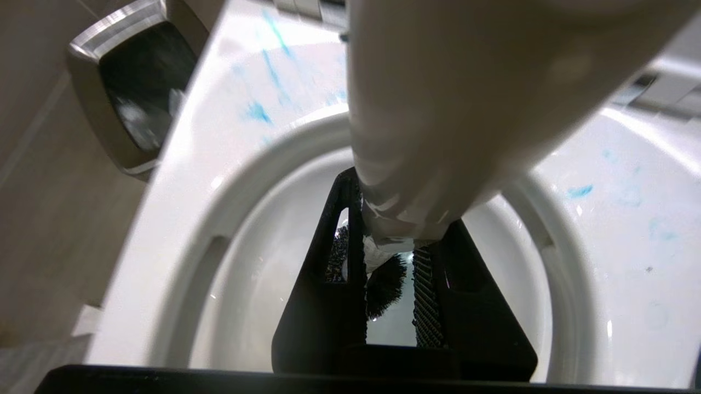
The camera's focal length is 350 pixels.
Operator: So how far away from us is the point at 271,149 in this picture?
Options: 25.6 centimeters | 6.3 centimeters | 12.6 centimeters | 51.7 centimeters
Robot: 25.6 centimeters
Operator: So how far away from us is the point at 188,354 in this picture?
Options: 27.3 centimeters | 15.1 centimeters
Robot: 27.3 centimeters
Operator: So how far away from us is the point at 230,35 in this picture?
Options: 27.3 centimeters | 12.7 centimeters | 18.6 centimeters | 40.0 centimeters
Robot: 27.3 centimeters
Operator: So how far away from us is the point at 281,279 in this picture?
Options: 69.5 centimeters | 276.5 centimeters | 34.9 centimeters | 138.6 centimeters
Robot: 34.9 centimeters
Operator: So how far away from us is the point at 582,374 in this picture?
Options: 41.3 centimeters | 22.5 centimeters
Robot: 22.5 centimeters
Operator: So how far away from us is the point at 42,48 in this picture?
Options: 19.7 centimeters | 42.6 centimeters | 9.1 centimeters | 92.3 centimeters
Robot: 42.6 centimeters
